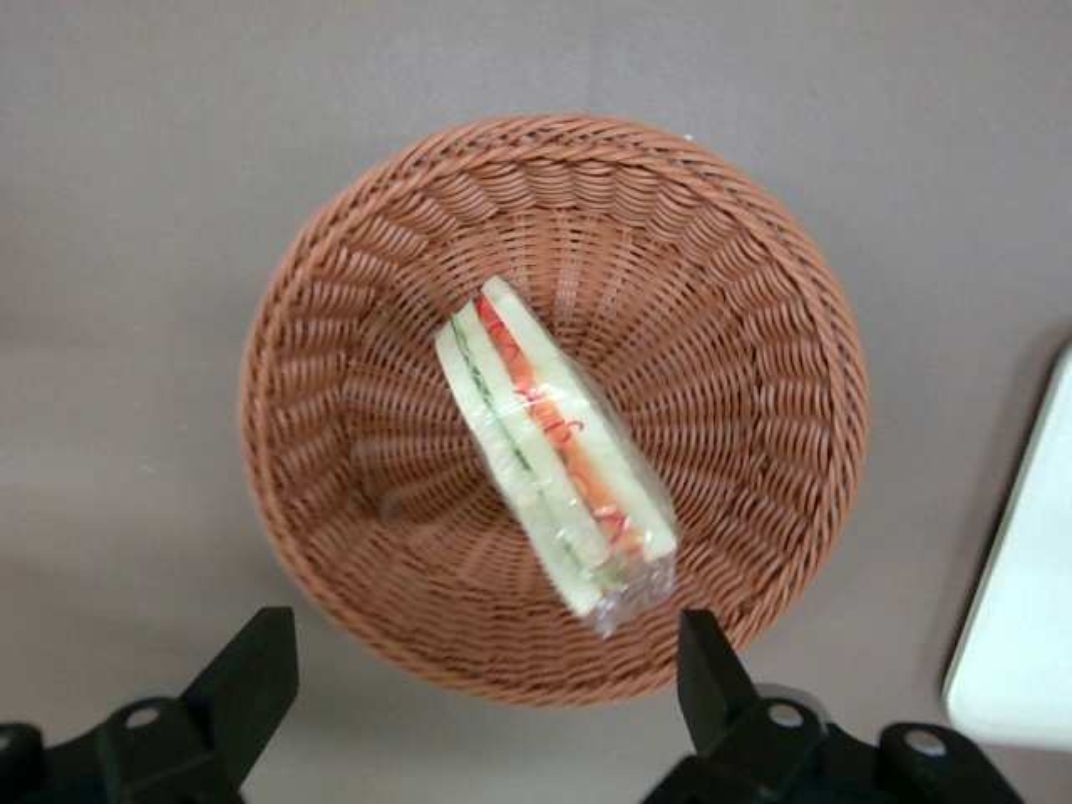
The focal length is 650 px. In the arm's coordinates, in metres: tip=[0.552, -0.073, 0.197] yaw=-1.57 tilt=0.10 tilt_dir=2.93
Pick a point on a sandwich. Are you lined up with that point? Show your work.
Sandwich: pixel (553, 453)
Going straight down, the gripper lands at: (514, 471)
Offset right in the image: about 0.016 m
Offset up in the image: about 0.008 m
Image right, in the arm's axes = (cos(yaw), sin(yaw)) = (cos(-1.57), sin(-1.57)) = (0.001, -1.000)
Image up, in the arm's axes = (-sin(yaw), cos(yaw)) = (1.000, 0.001)
Move = offset right * image right + offset up * image up = 0.016 * (0.001, -1.000) + 0.008 * (1.000, 0.001) = (0.008, -0.016) m
Target = tip + move = (0.552, -0.073) + (0.008, -0.016) = (0.560, -0.089) m
Distance to move = sqrt(0.008^2 + (-0.016)^2) = 0.018 m
Lined up (within 0.02 m)? 0.018 < 0.02, so yes
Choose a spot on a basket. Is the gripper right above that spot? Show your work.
Basket: pixel (335, 335)
Going straight down, the gripper lands at: (514, 471)
Offset right in the image: about -0.091 m
Offset up in the image: about 0.047 m
Image right, in the arm's axes = (cos(yaw), sin(yaw)) = (cos(-1.57), sin(-1.57)) = (0.001, -1.000)
Image up, in the arm's axes = (-sin(yaw), cos(yaw)) = (1.000, 0.001)
Move = offset right * image right + offset up * image up = -0.091 * (0.001, -1.000) + 0.047 * (1.000, 0.001) = (0.047, 0.091) m
Target = tip + move = (0.552, -0.073) + (0.047, 0.091) = (0.599, 0.018) m
Distance to move = sqrt(0.047^2 + 0.091^2) = 0.102 m
Lined up (within 0.02 m)? 0.102 >= 0.02, so no
